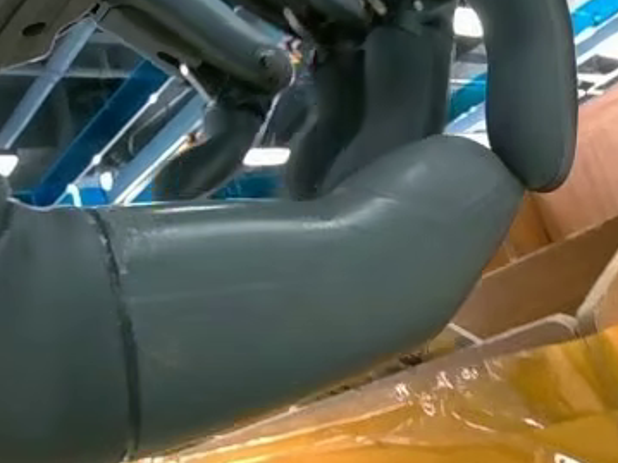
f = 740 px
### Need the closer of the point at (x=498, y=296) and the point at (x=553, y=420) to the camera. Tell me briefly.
The point at (x=553, y=420), I think.

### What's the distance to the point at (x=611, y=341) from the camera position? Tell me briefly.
About 0.104 m from the camera.

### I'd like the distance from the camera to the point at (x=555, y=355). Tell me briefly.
Around 0.110 m.

